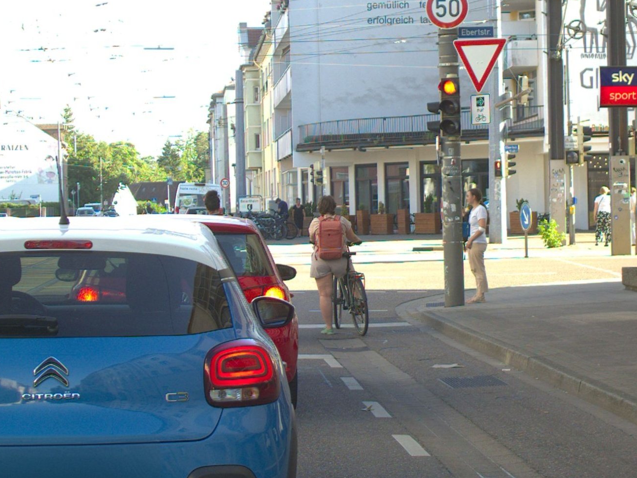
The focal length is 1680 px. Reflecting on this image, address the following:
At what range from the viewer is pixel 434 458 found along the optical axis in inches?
409

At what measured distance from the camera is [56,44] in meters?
40.5

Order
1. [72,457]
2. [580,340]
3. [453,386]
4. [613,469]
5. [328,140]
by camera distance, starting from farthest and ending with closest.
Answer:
[328,140] > [580,340] > [453,386] > [613,469] > [72,457]

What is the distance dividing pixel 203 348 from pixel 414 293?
71.8ft

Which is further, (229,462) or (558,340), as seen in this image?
(558,340)

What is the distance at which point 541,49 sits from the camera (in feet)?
215

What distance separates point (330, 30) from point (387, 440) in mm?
63799

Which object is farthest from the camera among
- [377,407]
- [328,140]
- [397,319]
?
[328,140]

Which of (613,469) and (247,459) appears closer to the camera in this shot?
(247,459)

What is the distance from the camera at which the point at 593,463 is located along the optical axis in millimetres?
9987

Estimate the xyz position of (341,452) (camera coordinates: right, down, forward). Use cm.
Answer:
(15, 134, 1066)

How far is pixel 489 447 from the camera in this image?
10.9 metres

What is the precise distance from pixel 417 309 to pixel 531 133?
40.5 m

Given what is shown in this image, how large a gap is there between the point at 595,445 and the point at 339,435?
177cm

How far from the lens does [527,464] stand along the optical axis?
32.9 ft

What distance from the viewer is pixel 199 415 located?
563 centimetres

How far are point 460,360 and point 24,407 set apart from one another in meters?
11.3

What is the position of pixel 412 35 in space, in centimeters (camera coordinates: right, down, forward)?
(415, -890, 7408)

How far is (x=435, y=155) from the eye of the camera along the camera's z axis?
70.5 meters

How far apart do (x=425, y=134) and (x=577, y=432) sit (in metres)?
55.9

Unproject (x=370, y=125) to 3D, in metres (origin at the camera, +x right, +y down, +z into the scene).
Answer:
(2.30, -4.98, 73.98)

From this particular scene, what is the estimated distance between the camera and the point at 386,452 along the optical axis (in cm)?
1066
